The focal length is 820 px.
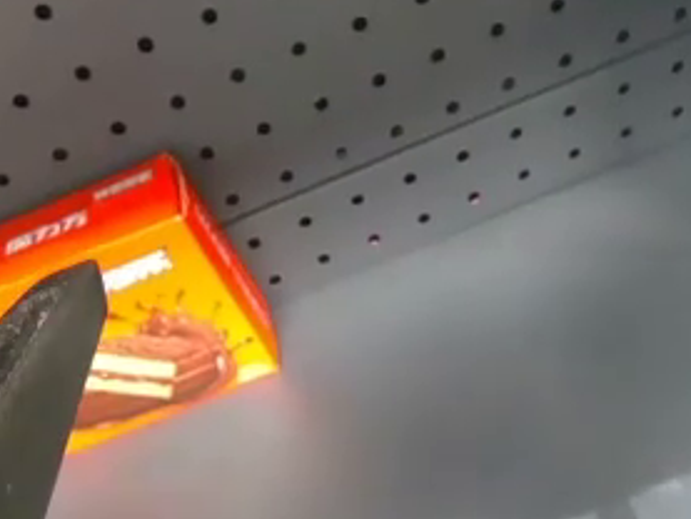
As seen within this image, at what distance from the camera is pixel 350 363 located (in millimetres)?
358

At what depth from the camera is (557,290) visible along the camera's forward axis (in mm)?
355

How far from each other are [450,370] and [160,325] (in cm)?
12.1

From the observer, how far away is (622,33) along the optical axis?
1.138 feet

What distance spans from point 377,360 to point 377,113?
0.102 metres

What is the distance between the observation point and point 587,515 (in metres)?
0.283

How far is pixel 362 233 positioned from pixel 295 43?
0.304 ft

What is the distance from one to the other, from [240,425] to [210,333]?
0.042 m

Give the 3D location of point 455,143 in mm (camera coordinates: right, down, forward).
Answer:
(47, -49, 357)

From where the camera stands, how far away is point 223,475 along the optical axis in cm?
33.5

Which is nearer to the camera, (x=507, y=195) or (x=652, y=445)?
(x=652, y=445)

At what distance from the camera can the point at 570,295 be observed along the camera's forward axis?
35.1 centimetres

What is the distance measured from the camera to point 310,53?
32.0 cm

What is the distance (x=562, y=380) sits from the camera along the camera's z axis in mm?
325

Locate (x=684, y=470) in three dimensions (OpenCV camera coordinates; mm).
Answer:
(120, 74, 285)

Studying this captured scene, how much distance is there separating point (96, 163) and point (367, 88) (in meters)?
0.110

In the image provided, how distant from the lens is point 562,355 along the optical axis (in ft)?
1.090

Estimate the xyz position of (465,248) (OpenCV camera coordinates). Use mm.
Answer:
(56, -5, 383)

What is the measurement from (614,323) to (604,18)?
12.1 centimetres
